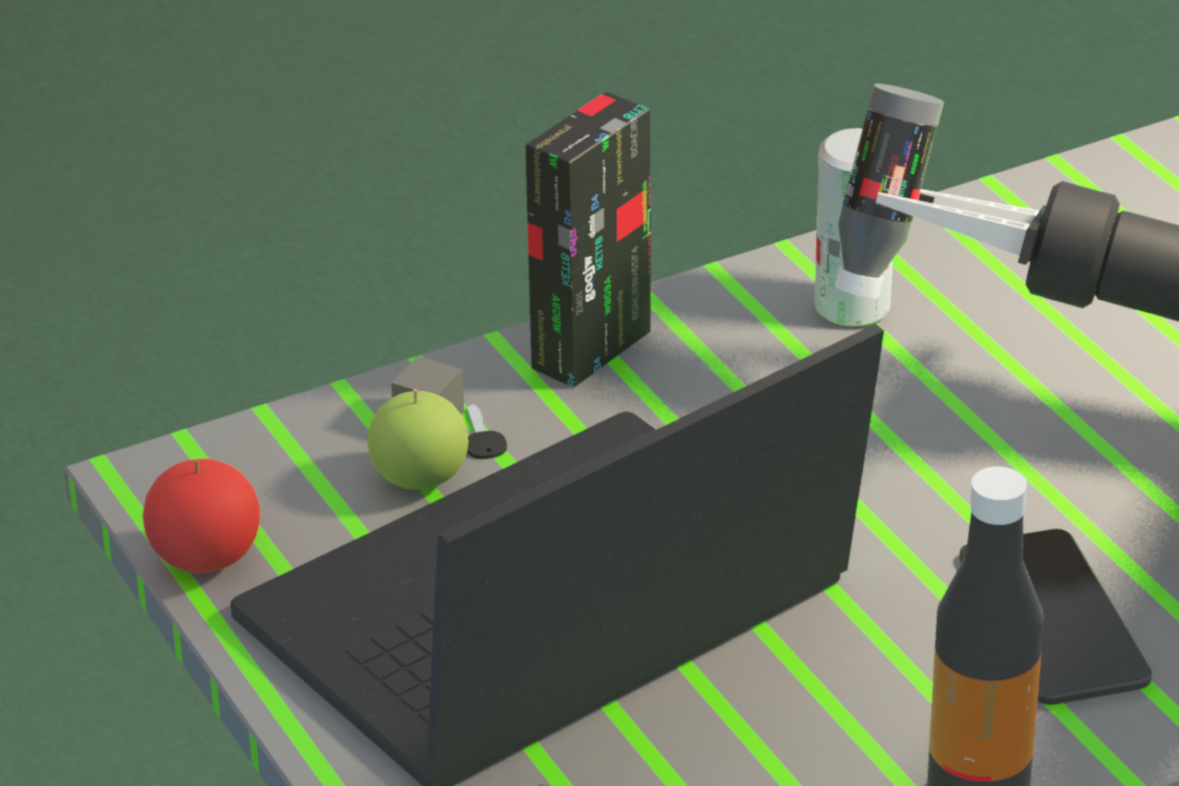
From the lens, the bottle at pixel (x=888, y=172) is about 2.32 m away.
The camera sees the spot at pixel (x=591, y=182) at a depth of 2.34 m.
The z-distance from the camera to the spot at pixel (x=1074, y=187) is 2.31 m.
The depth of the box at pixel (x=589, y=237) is 2.37 m.
